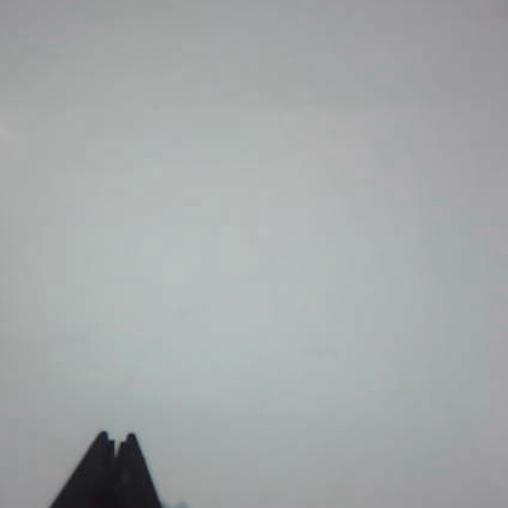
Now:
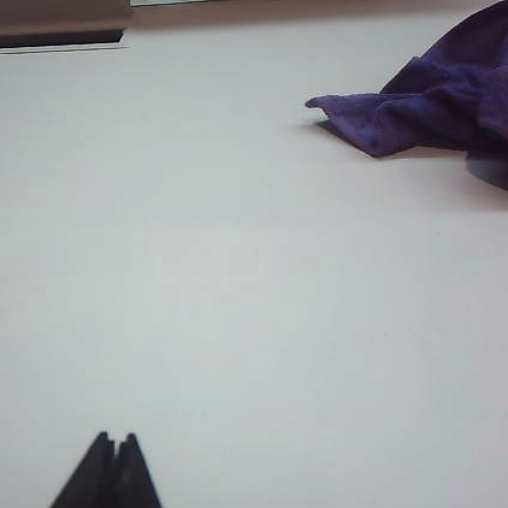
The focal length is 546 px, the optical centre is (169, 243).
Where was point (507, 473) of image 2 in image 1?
out of view
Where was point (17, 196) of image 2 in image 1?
[94, 69]
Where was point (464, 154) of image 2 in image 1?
out of view
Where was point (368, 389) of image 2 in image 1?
out of view
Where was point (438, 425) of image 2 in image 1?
out of view
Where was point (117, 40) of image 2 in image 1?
out of view
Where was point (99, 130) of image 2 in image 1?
out of view
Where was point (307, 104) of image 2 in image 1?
out of view
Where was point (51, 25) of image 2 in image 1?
out of view
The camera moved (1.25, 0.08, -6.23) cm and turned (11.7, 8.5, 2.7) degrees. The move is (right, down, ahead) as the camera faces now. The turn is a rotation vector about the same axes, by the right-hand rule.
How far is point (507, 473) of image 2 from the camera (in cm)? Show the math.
Same point in image 1: out of view, so can't triangulate
Depth by eye ≈ 20.2 cm
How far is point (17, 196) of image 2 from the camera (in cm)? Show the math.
Same point in image 1: (94, 69)
Lens distortion: small
With the camera's turn undone = (94, 69) rotated by (-11.7, -8.5, -2.7) degrees = (8, 188)
Parallax in x = 8 - 17 = -9 px, too small to triangulate
Depth by eye ≈ 38.1 cm
